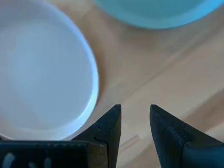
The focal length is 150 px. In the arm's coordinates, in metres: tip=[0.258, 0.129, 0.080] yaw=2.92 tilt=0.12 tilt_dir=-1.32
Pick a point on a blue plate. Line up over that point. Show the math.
Blue plate: at (160, 9)
Going straight down, the gripper lands at: (135, 83)
Offset right in the image ≈ 0.026 m
Offset up in the image ≈ 0.088 m
Image right, in the arm's axes = (cos(yaw), sin(yaw)) = (cos(2.92), sin(2.92)) = (-0.976, 0.220)
Image up, in the arm's axes = (-sin(yaw), cos(yaw)) = (-0.220, -0.976)
Move = offset right × image right + offset up × image up = 0.026 × (-0.976, 0.220) + 0.088 × (-0.220, -0.976) = (-0.045, -0.080) m
Target = tip + move = (0.258, 0.129) + (-0.045, -0.080) = (0.213, 0.049) m
Distance to move = √((-0.045)² + (-0.080)²) = 0.092 m
Lined up to begin with (within 0.02 m)? 0.092 ≥ 0.02, so no
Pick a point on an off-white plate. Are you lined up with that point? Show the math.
Off-white plate: at (29, 79)
Going straight down, the gripper lands at: (135, 83)
Offset right in the image ≈ -0.144 m
Offset up in the image ≈ 0.004 m
Image right, in the arm's axes = (cos(yaw), sin(yaw)) = (cos(2.92), sin(2.92)) = (-0.976, 0.220)
Image up, in the arm's axes = (-sin(yaw), cos(yaw)) = (-0.220, -0.976)
Move = offset right × image right + offset up × image up = -0.144 × (-0.976, 0.220) + 0.004 × (-0.220, -0.976) = (0.140, -0.036) m
Target = tip + move = (0.258, 0.129) + (0.140, -0.036) = (0.398, 0.093) m
Distance to move = √(0.140² + (-0.036)²) = 0.145 m
Lined up (within 0.02 m)? 0.145 ≥ 0.02, so no
